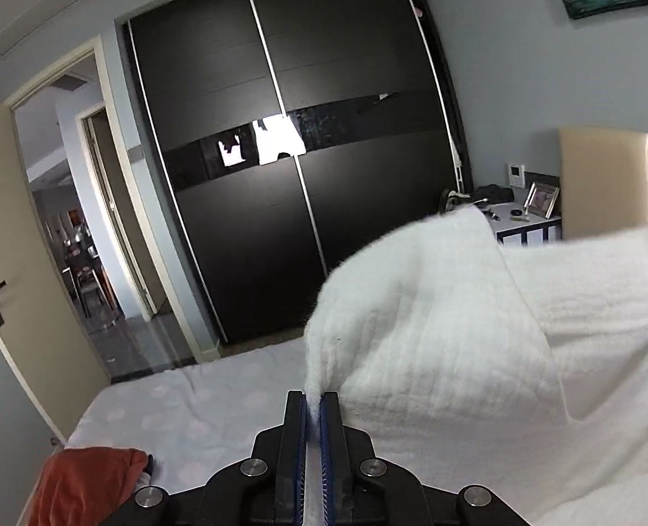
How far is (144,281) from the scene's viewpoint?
2.923m

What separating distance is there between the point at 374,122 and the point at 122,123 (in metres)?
1.397

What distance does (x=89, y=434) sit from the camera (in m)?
0.775

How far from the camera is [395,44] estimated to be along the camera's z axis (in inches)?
66.07

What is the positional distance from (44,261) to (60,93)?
1.754 meters

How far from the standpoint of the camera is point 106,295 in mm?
3157

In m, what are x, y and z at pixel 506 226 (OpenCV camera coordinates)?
(0.763, -0.176, 1.282)

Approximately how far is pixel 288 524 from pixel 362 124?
1939 millimetres

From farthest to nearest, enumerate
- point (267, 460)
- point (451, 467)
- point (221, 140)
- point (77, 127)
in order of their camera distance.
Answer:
point (77, 127), point (221, 140), point (451, 467), point (267, 460)

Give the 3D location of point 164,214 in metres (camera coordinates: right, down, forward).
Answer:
(-0.866, -0.287, 1.711)

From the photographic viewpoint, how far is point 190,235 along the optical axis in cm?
182.4

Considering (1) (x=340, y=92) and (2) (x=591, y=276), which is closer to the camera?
(2) (x=591, y=276)

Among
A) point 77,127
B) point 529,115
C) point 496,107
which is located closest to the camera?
point 529,115

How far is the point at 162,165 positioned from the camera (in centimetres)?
170.5

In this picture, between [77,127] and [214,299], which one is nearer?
[214,299]

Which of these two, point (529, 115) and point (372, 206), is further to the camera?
point (372, 206)

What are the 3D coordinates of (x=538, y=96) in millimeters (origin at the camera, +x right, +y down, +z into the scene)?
(939, -774, 1155)

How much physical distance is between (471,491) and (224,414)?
85.0 cm

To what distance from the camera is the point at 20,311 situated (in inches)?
46.11

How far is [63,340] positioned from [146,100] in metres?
1.450

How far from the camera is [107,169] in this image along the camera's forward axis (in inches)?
101.73

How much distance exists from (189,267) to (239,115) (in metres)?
0.910

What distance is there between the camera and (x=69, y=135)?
2.255 m
